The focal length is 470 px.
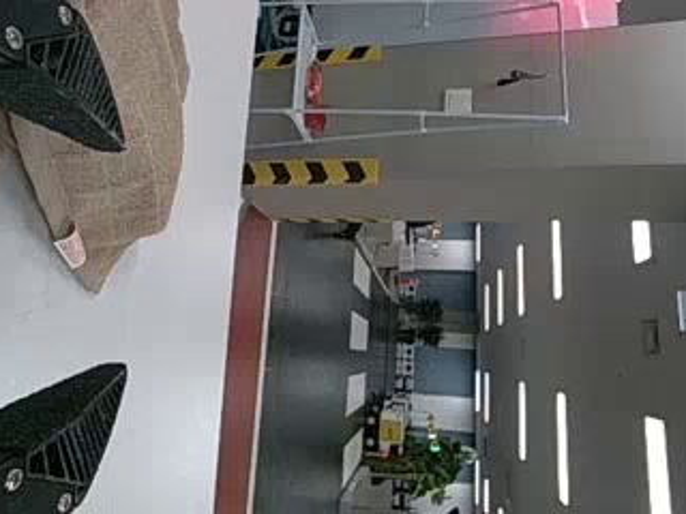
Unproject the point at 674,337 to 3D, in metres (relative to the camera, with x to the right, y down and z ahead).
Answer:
(2.242, 0.546, 3.338)

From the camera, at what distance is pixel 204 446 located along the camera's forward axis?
51.3 cm

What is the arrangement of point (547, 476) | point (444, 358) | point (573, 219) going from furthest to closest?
point (444, 358), point (547, 476), point (573, 219)

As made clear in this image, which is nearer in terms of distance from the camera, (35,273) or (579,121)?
(35,273)

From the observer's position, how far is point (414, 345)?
46.009 feet

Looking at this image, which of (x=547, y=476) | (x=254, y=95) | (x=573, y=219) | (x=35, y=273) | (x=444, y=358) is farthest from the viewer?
(x=444, y=358)

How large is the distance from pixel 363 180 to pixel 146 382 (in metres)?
1.943

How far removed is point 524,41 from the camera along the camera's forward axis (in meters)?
2.231

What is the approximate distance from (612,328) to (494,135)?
122.02 inches

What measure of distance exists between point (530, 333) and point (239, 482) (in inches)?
247.99

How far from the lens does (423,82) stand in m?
2.281

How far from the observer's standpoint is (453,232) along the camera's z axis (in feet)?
46.519

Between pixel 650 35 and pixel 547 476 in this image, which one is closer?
pixel 650 35

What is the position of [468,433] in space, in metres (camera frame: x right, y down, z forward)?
(3.472, 4.945, 13.314)

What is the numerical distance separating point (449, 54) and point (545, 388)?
18.674ft

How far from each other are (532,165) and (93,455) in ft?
7.178

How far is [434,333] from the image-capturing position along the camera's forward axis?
13.997 metres

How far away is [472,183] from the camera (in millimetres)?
2280

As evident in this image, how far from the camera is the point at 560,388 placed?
5.981 metres

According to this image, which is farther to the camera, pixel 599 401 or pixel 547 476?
pixel 547 476

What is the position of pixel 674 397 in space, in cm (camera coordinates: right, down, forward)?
(222.7, 94.9, 331.7)

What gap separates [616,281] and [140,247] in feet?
15.629

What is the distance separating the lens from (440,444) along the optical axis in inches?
347.41
